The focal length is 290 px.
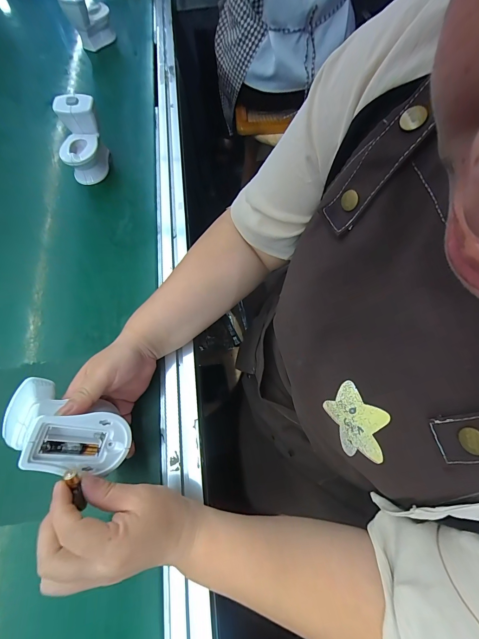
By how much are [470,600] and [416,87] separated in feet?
1.063

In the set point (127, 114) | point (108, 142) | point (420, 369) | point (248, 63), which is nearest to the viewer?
point (420, 369)

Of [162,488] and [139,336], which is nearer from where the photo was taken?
[162,488]

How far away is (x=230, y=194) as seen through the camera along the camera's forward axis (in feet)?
5.004

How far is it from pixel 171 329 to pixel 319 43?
2.849 ft

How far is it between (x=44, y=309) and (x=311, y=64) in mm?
895

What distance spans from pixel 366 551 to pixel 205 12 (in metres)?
1.185

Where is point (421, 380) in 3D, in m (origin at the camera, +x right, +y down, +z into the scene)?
(0.129, 0.043, 0.212)

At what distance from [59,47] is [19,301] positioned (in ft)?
2.090

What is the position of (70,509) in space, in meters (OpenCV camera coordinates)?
(-0.131, 0.147, 0.223)

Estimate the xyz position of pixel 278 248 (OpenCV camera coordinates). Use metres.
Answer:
(0.047, -0.086, 0.358)

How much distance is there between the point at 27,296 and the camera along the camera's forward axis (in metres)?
0.433

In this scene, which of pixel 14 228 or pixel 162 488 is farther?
pixel 14 228

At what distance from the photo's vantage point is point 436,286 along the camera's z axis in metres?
0.203

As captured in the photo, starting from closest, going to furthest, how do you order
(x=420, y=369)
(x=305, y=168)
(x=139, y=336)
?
(x=420, y=369), (x=305, y=168), (x=139, y=336)

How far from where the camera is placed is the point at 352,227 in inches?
9.39

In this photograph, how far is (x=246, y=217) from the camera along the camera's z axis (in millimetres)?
348

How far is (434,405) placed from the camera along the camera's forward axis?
0.203 m

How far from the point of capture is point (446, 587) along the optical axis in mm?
203

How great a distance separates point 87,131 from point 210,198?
103.0 centimetres

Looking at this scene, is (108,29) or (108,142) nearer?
(108,142)

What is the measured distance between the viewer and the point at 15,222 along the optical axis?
487 mm

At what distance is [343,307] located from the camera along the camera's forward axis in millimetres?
261
